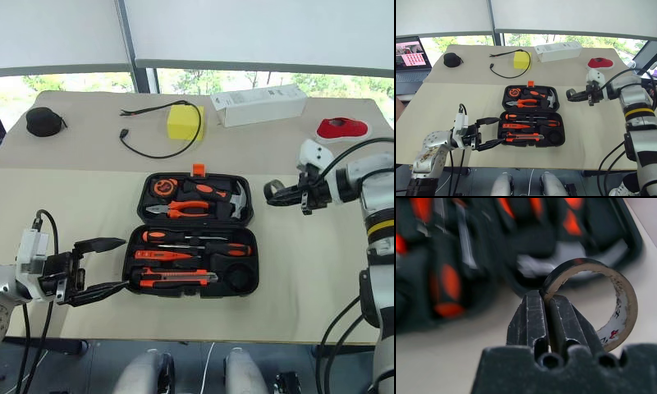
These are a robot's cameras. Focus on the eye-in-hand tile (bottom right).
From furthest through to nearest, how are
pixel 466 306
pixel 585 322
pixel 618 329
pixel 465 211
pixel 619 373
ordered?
pixel 465 211
pixel 466 306
pixel 618 329
pixel 585 322
pixel 619 373

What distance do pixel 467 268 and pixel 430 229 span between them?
68mm

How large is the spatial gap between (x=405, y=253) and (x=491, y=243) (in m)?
0.09

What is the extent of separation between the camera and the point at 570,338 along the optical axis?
2.50 inches

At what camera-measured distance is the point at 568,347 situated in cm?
6.3

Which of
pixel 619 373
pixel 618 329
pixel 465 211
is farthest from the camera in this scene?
pixel 465 211

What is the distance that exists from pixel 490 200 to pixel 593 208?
0.12 meters

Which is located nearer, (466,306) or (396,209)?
(466,306)

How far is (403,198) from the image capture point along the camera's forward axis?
21.8 centimetres

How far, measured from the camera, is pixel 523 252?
18.7 cm

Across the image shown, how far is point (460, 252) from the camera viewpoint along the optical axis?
0.639 feet

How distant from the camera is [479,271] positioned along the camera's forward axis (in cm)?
19.1

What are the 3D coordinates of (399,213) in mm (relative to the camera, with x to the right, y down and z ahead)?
(-146, -95, 213)

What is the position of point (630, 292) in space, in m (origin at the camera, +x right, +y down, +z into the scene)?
(0.054, -0.002, 0.095)

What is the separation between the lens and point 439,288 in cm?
17.7

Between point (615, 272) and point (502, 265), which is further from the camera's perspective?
point (502, 265)

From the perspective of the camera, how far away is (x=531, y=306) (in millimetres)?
81

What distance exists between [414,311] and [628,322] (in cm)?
17.8

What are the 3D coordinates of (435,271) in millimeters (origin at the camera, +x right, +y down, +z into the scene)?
(-90, -25, 184)

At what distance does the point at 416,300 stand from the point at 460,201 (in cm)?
12.4

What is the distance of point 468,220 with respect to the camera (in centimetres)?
20.7

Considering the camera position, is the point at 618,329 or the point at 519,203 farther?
the point at 519,203

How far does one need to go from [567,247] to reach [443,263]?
0.414 feet
